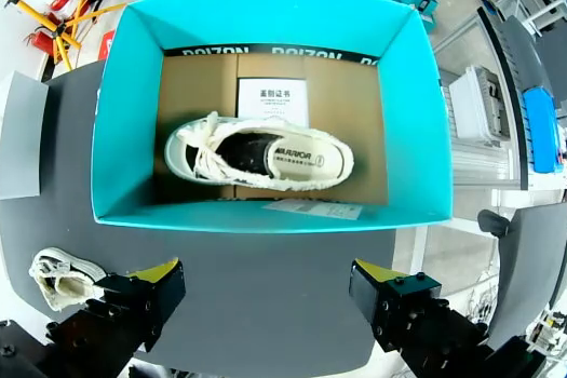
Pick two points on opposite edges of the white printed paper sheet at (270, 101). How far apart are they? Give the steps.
Actual span ≈ 11.1 cm
Endpoints: (238, 100), (307, 103)
Apparent span = sqrt((307 - 238)^2 + (103 - 100)^2) = 69 px
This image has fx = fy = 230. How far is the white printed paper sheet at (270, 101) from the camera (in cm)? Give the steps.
Depth = focal length * actual span / apparent span = 230 * 11.1 / 69 = 37.0 cm
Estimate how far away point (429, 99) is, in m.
0.22
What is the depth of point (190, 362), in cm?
35.0
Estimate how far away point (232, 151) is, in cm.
27.9
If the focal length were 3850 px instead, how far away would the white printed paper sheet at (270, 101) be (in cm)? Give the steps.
Depth = focal length * actual span / apparent span = 3850 * 11.1 / 69 = 619.3 cm
